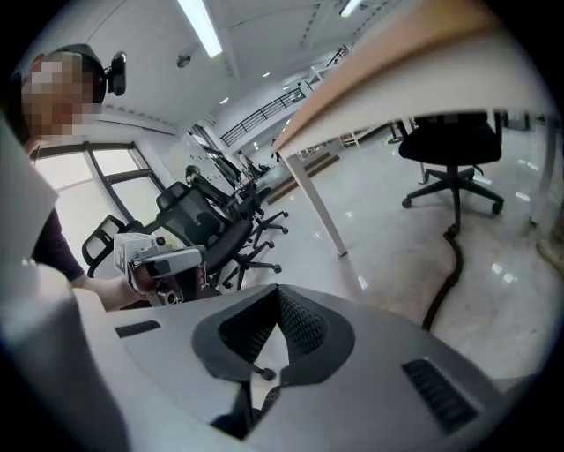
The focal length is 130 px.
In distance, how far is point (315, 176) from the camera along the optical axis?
2.550m

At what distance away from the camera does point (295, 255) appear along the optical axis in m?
1.102

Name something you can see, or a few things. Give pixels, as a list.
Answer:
- hose (456,264)

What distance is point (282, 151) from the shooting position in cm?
51.9

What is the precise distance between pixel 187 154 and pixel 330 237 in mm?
2237

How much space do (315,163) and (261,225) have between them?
201.1 centimetres

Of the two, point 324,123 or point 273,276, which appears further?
point 273,276

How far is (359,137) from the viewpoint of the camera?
7.936 feet

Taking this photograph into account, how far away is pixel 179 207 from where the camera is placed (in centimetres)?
112.2

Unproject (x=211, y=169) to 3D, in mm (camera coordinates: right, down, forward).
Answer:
(-1272, -981, 2264)

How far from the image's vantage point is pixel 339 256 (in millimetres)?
824

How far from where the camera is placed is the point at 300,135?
292 millimetres

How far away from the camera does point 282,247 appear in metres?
1.314

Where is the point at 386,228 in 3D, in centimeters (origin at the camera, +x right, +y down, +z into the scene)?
(70.7, 4.1, 74.0)

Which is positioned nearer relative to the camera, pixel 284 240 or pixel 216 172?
pixel 284 240

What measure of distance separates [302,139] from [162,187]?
98.98 inches

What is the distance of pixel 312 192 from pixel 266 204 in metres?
2.363

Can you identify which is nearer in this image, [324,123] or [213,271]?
[324,123]
